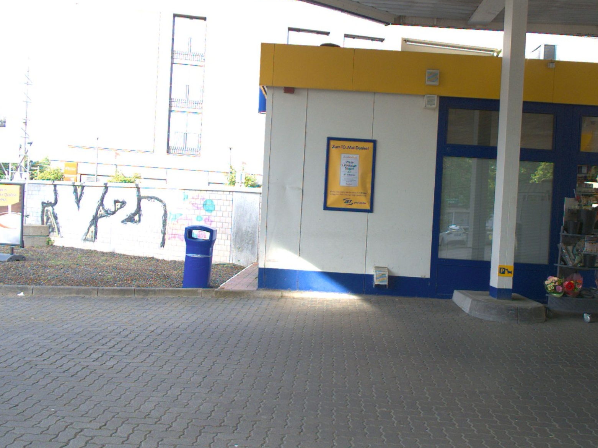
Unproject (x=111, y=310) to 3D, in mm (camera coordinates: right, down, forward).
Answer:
(-2492, 1101, 8320)

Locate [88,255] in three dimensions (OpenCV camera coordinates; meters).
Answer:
(-5.26, 0.75, 15.74)

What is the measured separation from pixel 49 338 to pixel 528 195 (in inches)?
268

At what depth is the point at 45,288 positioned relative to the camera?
31.0 ft

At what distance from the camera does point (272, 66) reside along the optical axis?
9143 mm

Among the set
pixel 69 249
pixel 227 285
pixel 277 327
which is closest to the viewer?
pixel 277 327

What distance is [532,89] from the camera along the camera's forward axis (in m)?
8.95

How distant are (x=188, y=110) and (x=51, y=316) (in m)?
33.1

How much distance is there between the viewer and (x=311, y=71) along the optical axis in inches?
359

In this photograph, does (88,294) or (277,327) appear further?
(88,294)

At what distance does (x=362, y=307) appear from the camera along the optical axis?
8532 mm

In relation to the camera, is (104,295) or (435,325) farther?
(104,295)

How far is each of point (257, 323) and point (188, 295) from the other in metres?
2.21

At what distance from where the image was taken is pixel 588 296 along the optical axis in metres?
7.94

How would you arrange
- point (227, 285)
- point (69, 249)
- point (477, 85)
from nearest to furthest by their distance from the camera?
point (477, 85) < point (227, 285) < point (69, 249)

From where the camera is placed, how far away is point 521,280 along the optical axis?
9173 mm

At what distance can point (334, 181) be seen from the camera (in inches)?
362

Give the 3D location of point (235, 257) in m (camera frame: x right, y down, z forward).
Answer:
(-1.45, 0.72, 14.18)

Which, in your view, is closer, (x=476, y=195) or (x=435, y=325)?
(x=435, y=325)

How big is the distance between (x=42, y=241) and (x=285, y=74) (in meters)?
12.2

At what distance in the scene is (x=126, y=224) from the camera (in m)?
16.6

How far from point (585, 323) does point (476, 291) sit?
166 centimetres

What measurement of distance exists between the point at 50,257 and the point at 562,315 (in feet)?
37.4
